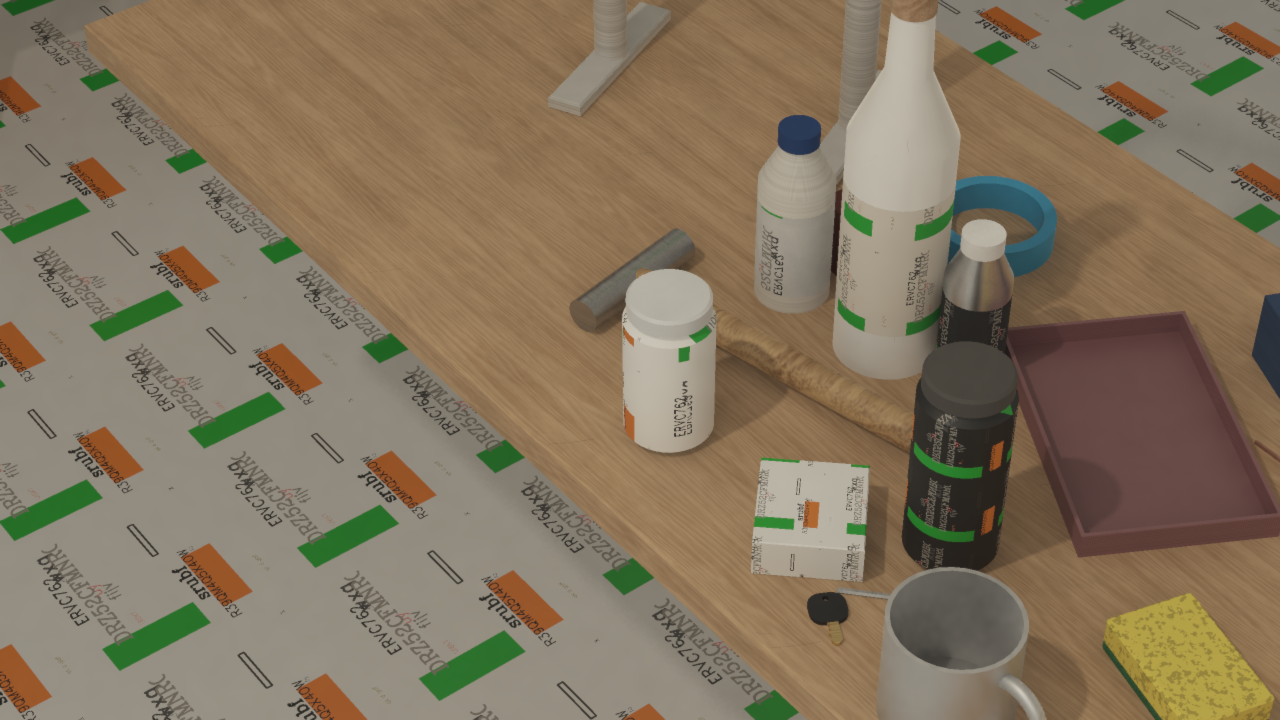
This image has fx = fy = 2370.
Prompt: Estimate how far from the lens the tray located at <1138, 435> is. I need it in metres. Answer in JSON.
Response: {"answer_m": 1.63}

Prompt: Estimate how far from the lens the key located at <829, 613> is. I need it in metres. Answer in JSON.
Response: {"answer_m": 1.50}

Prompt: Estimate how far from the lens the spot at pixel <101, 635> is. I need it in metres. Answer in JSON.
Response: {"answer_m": 2.61}

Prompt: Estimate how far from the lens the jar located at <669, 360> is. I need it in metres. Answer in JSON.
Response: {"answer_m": 1.56}

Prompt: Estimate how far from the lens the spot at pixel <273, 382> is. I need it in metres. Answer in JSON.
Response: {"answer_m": 2.92}

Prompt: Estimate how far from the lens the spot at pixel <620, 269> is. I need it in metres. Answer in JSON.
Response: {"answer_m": 1.73}

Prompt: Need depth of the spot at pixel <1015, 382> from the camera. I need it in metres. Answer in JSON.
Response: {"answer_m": 1.44}

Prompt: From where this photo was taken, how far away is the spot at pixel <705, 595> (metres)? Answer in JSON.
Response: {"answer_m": 1.52}

